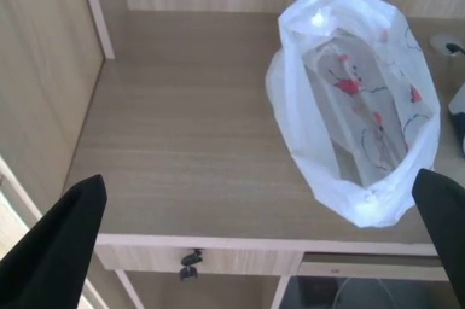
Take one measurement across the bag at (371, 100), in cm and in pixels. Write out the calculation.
True span: about 19.3 cm
Edges: (281, 133), (431, 79)
Span in pixels = sqrt((431 - 281)^2 + (133 - 79)^2) = 159 px
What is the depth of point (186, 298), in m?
1.05
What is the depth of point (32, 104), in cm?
43.1
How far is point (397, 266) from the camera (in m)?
0.57
